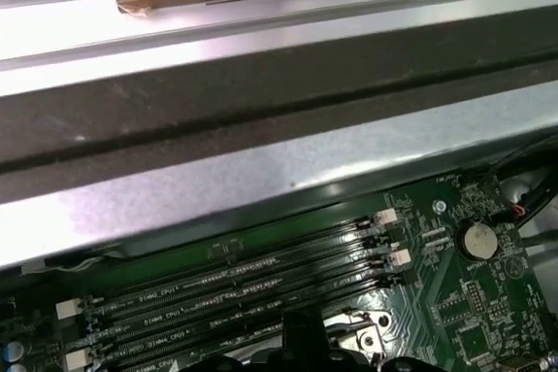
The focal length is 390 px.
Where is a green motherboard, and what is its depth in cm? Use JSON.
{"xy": [417, 254], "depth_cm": 20.7}
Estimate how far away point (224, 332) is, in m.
0.179
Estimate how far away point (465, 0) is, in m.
0.281
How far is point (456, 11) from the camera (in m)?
0.277
